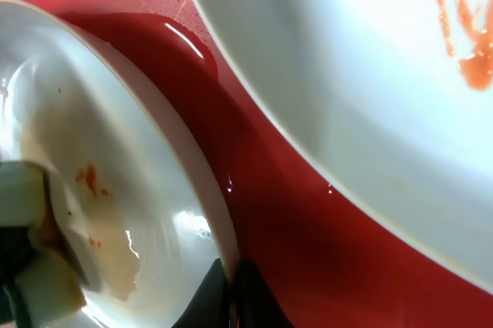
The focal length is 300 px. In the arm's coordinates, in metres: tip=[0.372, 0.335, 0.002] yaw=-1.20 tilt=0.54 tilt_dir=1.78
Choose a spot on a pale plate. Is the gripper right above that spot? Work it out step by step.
Pale plate: at (55, 104)
Going straight down, the gripper lands at: (247, 255)
Gap right in the image ≈ -0.095 m
Gap up in the image ≈ 0.046 m
Image right, in the arm's axes = (cos(yaw), sin(yaw)) = (cos(-1.20), sin(-1.20)) = (0.362, -0.932)
Image up, in the arm's axes = (-sin(yaw), cos(yaw)) = (0.932, 0.362)
Move = gap right · image right + gap up · image up = -0.095 · (0.362, -0.932) + 0.046 · (0.932, 0.362) = (0.008, 0.105) m
Goal = tip + move = (0.372, 0.335) + (0.008, 0.105) = (0.380, 0.440) m
Length of the move = √(0.008² + 0.105²) = 0.105 m
Lined up (within 0.02 m)? 0.105 ≥ 0.02, so no
